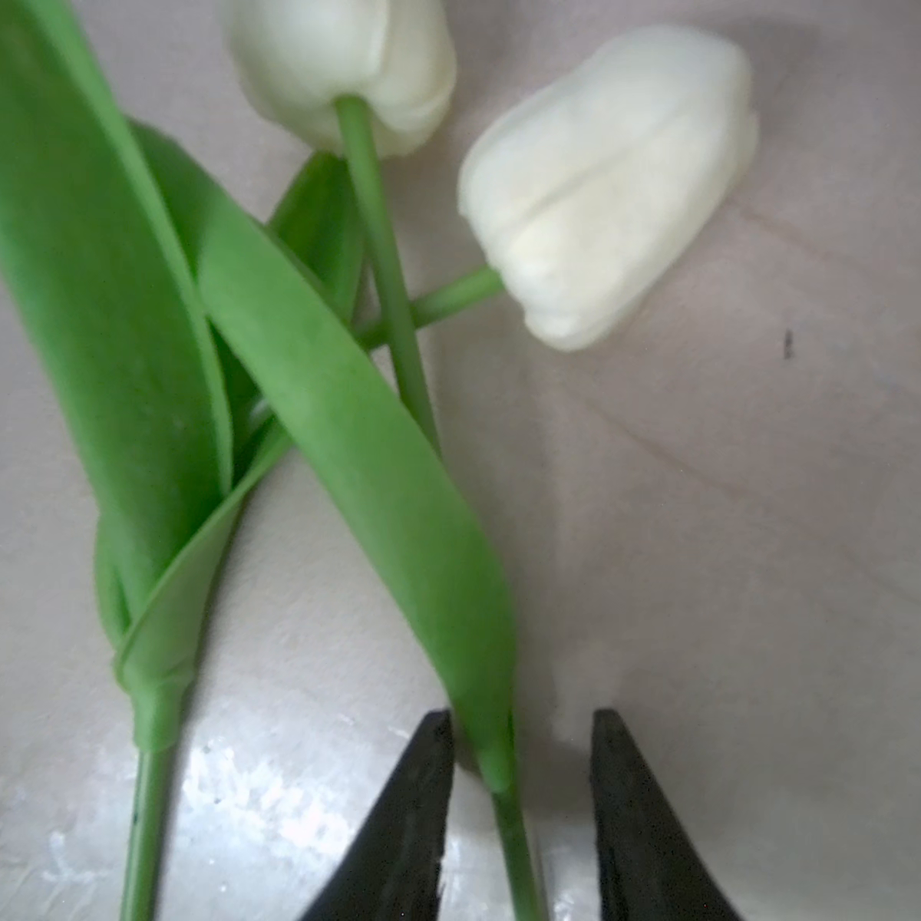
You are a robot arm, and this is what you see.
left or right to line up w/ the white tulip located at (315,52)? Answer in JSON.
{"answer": "left"}
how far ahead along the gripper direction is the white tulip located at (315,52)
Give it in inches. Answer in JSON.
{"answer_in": 1}
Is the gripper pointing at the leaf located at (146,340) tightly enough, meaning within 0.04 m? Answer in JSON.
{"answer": false}
